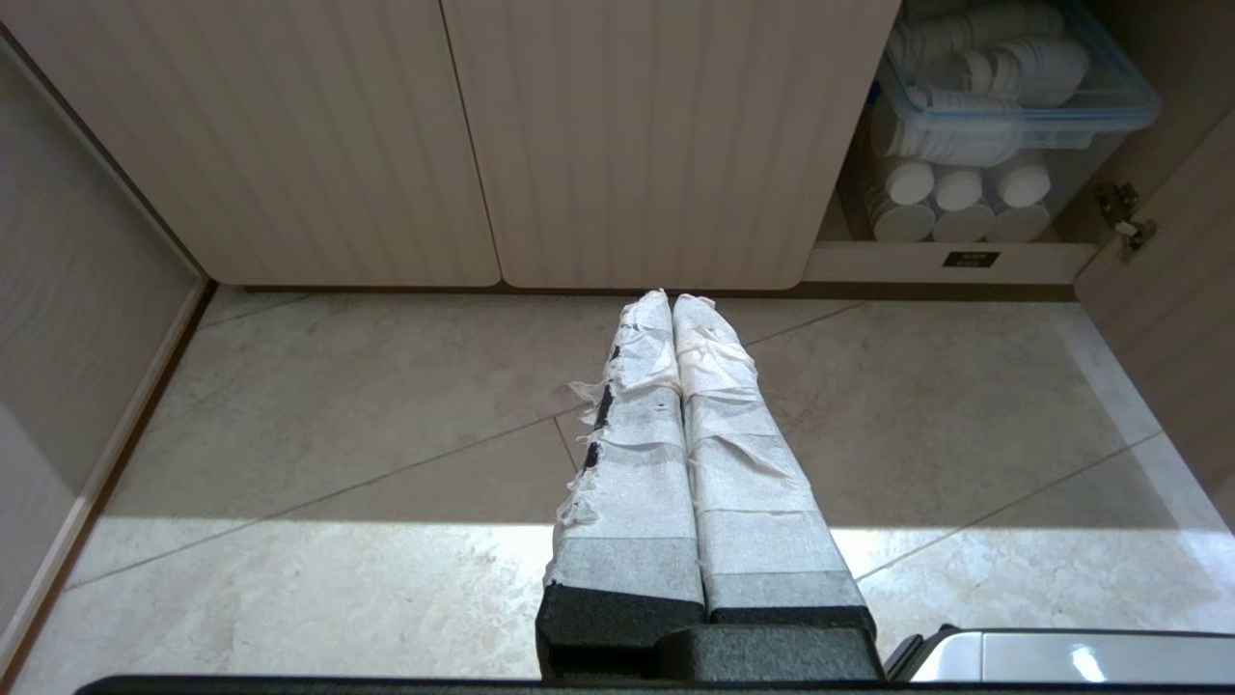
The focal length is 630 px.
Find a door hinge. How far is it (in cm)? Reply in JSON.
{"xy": [1116, 196], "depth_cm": 81.5}
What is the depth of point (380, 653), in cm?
67.4
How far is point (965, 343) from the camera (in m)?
0.915
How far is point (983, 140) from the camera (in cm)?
74.1
